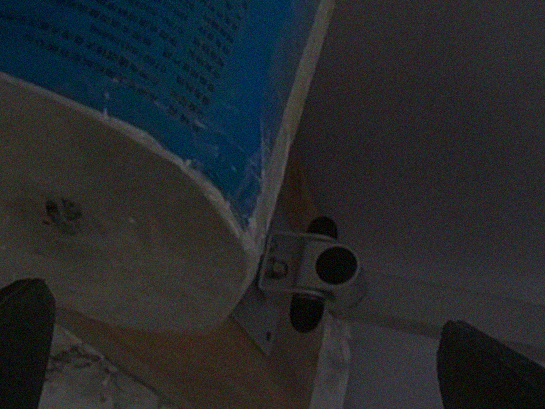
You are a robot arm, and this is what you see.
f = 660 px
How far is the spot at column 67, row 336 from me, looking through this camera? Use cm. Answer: Approx. 26.9cm.
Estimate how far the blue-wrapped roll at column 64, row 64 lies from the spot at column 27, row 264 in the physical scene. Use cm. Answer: Approx. 7.6cm.
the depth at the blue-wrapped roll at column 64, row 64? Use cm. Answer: Approx. 12.2cm.
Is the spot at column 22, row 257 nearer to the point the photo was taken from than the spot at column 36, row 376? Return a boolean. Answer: False
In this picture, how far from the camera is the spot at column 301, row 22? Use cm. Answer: Approx. 17.4cm.
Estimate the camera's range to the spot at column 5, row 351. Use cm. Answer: Approx. 12.2cm.
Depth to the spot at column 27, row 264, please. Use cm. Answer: Approx. 17.8cm.
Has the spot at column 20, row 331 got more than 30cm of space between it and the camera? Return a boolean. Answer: False
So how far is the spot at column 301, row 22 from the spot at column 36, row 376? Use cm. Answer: Approx. 10.8cm.
